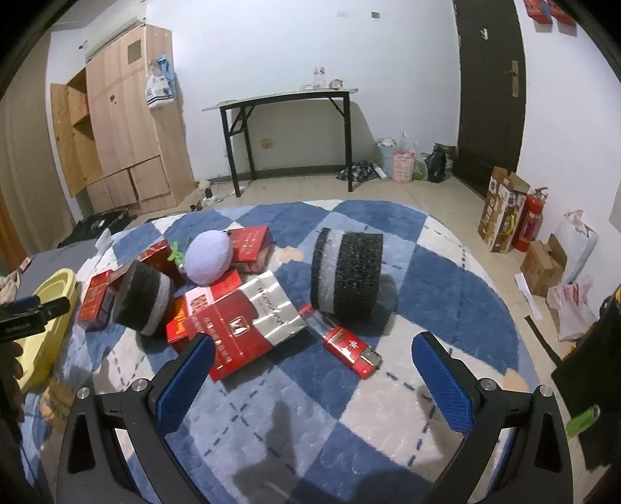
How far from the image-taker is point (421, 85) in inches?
54.48

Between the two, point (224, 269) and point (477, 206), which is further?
point (477, 206)

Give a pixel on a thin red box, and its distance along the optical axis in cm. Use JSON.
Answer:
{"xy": [251, 242], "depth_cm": 33.0}

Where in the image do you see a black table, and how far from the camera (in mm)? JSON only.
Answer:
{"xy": [291, 97], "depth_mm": 1354}

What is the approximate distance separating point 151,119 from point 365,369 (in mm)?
2165

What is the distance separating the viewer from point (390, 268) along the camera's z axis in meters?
0.290

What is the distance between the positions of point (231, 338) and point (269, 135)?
2098 mm

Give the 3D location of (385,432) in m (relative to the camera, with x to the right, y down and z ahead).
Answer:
(0.064, 0.133, 0.160)

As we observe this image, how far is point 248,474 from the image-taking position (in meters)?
0.143

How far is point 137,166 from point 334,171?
177.4cm

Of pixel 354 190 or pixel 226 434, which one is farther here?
pixel 354 190

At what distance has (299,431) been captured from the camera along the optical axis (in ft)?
0.563

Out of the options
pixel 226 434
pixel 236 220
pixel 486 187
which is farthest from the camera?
pixel 486 187

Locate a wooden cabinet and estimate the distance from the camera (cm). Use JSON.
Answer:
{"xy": [120, 128], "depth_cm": 137.1}

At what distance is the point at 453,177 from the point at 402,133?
619 mm

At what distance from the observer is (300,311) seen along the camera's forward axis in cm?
25.3

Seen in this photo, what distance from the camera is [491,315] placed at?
0.698 feet

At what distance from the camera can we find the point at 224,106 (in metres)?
1.376

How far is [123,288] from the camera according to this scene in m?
0.232

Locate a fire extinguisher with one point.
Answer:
[528,219]

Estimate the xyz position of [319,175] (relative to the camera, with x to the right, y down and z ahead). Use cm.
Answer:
(9.9, -82.2, 200.4)

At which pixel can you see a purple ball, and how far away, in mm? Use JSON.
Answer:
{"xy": [210, 258], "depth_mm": 288}
